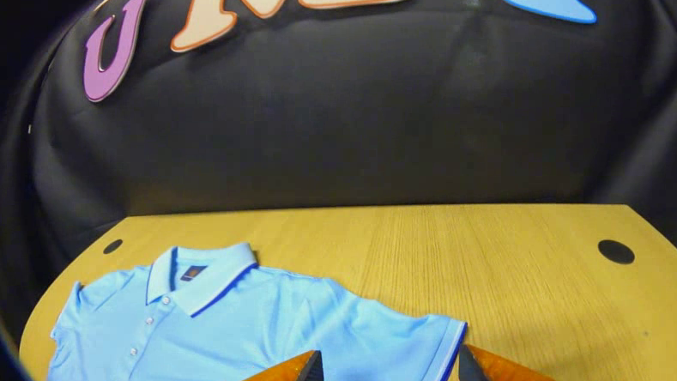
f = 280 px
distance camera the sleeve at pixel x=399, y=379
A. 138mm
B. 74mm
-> A.
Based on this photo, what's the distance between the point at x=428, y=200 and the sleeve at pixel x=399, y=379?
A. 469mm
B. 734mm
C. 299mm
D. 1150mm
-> C.
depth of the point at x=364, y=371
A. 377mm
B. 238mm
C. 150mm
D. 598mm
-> C.
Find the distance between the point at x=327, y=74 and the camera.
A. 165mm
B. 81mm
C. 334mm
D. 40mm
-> C.
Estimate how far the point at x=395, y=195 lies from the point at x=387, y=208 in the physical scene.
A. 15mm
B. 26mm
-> B.
